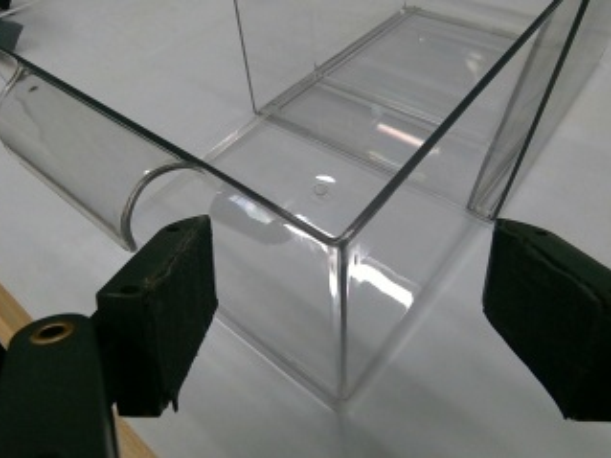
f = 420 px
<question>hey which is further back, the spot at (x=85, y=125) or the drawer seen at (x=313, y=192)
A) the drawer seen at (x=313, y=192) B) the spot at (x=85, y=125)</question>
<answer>A) the drawer seen at (x=313, y=192)</answer>
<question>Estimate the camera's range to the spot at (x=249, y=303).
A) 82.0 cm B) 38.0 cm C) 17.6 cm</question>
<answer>C) 17.6 cm</answer>
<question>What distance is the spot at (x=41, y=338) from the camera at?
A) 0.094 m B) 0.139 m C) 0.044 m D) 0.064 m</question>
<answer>D) 0.064 m</answer>
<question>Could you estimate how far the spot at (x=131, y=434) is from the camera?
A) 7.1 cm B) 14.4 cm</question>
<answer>B) 14.4 cm</answer>
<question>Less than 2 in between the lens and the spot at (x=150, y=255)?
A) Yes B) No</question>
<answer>B) No</answer>
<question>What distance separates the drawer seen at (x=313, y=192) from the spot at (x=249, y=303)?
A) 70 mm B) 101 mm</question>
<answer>A) 70 mm</answer>
